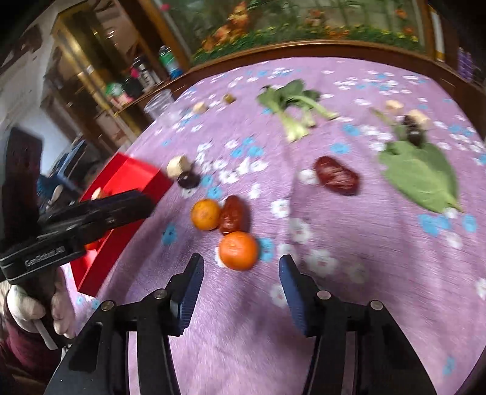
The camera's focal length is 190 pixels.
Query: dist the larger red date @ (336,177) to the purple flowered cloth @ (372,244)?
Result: 69 millimetres.
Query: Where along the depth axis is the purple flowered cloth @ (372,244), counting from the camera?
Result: 130 millimetres.
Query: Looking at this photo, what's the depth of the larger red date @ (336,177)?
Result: 154 millimetres.
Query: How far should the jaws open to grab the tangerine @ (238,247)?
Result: 33 millimetres.
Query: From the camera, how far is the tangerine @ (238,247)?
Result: 150 millimetres.
